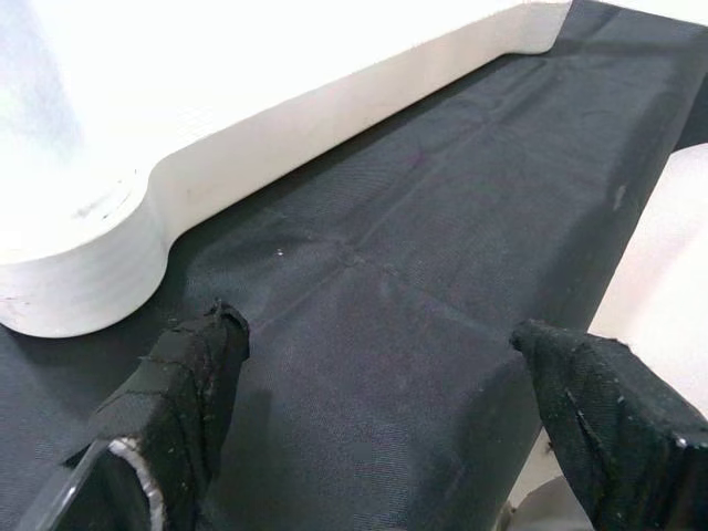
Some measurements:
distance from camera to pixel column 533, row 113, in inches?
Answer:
10.8 in from the camera.
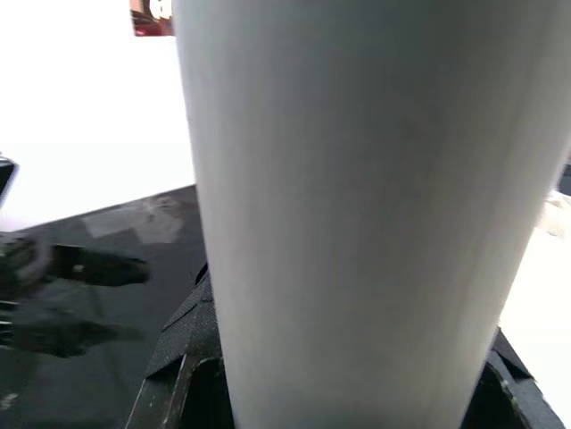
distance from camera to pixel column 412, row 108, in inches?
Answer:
1.4 in from the camera.
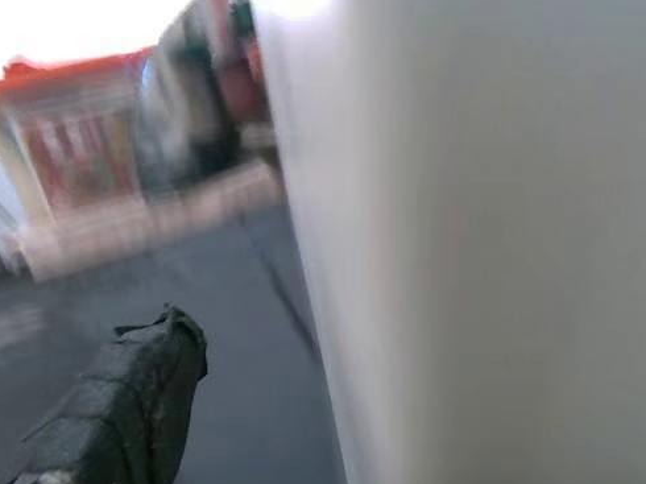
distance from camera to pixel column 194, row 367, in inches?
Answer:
3.9 in from the camera.
